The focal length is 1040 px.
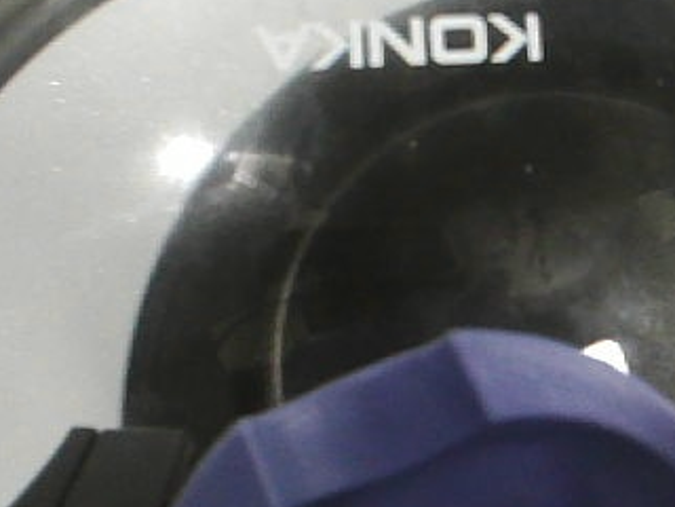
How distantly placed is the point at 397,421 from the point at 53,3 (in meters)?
0.111

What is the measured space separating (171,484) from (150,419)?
83mm

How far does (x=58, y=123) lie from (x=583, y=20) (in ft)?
0.501

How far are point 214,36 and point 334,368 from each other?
0.388ft

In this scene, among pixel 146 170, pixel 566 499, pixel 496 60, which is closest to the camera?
pixel 566 499

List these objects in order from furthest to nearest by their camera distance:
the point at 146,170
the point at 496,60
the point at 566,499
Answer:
the point at 146,170
the point at 496,60
the point at 566,499

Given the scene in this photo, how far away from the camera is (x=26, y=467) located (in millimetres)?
281

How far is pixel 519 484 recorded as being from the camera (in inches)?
3.30

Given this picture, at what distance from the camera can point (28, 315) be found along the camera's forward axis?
28.1 centimetres

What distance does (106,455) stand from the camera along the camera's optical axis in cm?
10.4

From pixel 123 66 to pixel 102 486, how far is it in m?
0.187

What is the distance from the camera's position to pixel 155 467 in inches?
4.05

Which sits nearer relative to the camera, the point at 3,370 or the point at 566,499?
the point at 566,499

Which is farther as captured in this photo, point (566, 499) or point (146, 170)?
point (146, 170)

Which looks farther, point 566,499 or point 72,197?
point 72,197

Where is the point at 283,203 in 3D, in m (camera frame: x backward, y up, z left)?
(-0.178, 0.008, 0.009)

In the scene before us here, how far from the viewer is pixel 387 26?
175 millimetres

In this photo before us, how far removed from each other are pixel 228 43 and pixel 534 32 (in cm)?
11.1

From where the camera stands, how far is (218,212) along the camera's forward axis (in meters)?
0.181

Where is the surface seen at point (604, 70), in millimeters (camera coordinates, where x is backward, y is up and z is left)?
(-170, 30, -44)

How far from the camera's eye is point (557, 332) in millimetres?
169

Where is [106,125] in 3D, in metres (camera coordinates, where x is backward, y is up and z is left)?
(-0.275, 0.032, 0.058)

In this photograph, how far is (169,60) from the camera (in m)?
0.268
